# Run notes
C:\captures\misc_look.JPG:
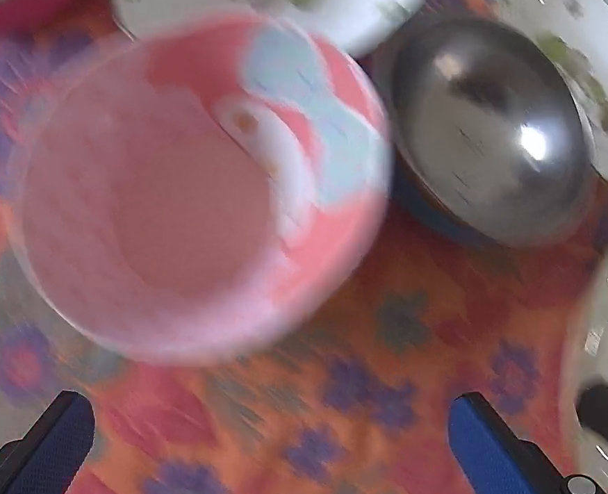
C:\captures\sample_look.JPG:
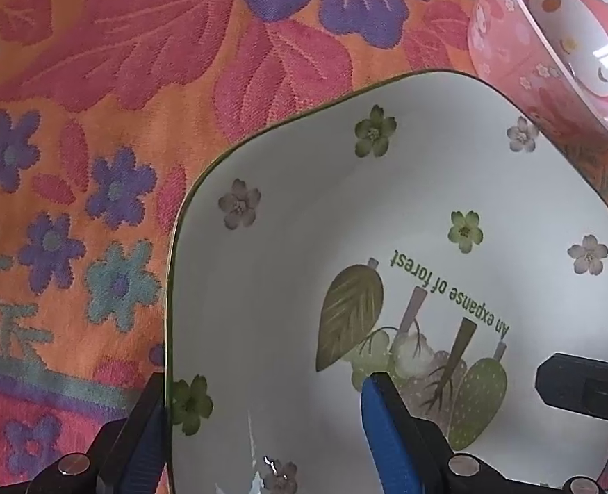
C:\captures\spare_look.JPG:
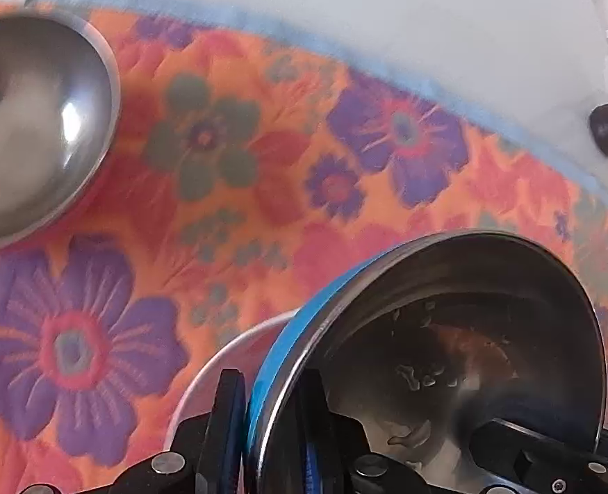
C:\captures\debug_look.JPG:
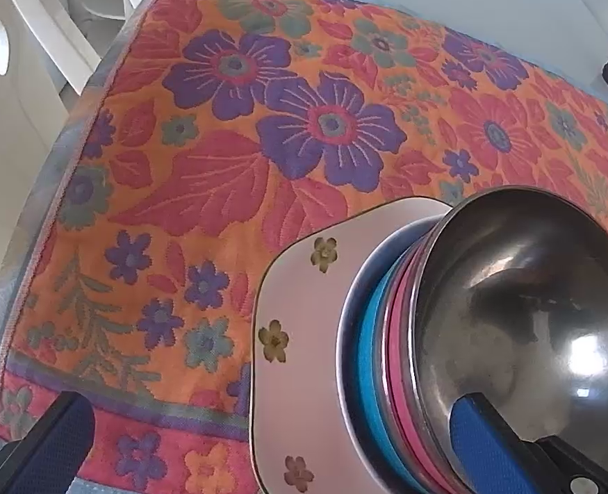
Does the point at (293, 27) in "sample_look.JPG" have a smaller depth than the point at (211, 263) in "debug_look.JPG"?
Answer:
yes
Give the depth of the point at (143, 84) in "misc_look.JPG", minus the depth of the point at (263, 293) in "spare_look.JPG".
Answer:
-5.8cm
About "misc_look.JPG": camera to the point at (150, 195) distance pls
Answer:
approx. 18.4cm
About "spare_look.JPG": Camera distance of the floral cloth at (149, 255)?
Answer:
approx. 20.5cm
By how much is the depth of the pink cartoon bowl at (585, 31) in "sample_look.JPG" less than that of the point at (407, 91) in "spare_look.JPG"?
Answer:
10.6cm
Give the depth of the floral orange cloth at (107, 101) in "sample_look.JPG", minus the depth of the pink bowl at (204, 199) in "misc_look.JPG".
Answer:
-4.8cm
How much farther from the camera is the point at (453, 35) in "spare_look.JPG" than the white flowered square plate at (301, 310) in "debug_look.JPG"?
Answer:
15.3cm
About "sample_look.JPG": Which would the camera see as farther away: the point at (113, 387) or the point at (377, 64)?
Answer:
the point at (377, 64)
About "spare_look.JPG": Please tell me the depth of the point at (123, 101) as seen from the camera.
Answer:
approx. 21.2cm
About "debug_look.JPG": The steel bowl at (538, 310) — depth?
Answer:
approx. 16.7cm
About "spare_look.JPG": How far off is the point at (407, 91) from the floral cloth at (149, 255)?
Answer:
approx. 21.4cm
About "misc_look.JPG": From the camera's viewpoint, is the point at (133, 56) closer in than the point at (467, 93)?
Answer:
yes
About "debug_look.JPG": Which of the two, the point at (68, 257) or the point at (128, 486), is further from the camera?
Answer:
the point at (68, 257)
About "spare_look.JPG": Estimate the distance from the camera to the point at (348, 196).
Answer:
approx. 25.2cm
